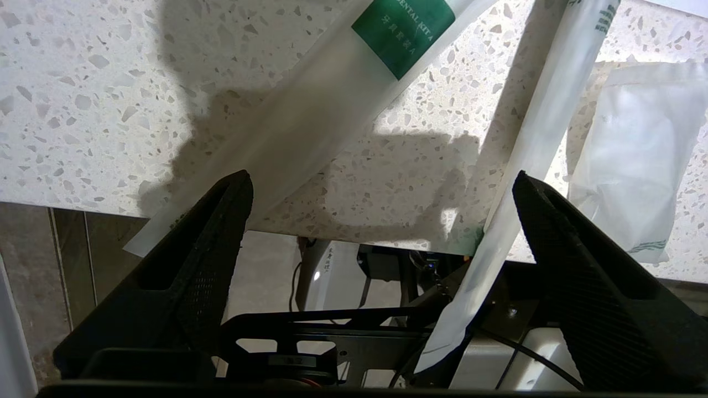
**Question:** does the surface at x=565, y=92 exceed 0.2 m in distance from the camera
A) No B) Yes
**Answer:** A) No

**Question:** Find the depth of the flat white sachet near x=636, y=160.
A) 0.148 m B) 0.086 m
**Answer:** A) 0.148 m

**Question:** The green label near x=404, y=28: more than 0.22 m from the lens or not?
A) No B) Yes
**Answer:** A) No

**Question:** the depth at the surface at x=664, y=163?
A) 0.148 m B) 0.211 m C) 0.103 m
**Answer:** A) 0.148 m

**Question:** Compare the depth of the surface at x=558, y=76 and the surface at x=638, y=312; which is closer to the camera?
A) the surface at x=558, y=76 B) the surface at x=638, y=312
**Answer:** B) the surface at x=638, y=312

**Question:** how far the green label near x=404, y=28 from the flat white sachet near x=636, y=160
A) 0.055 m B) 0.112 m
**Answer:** B) 0.112 m

